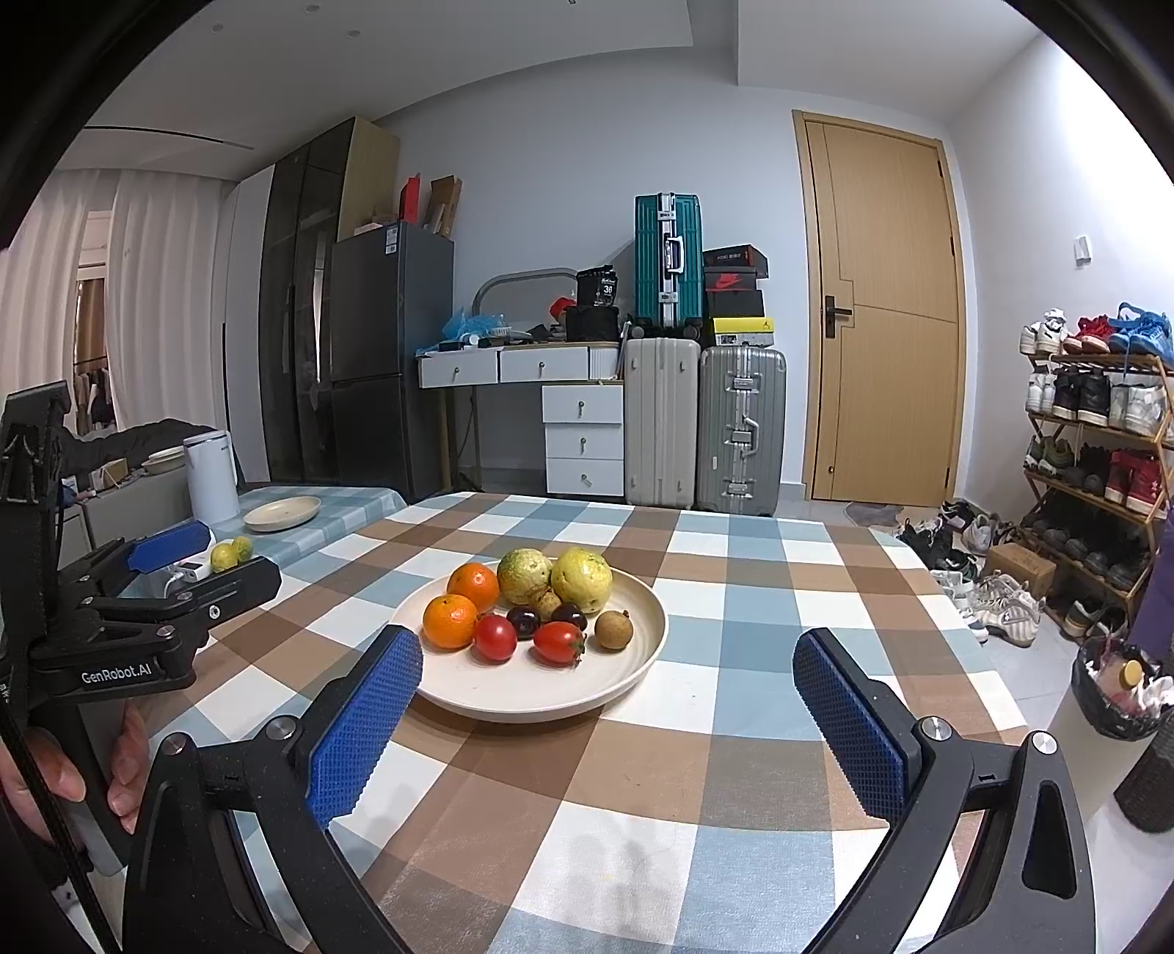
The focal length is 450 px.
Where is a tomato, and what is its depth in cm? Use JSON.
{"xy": [560, 643], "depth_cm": 28.6}
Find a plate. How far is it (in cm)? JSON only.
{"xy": [291, 511], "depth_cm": 83.9}
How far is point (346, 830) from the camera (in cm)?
14.7
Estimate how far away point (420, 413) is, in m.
2.123
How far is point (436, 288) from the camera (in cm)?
210.0
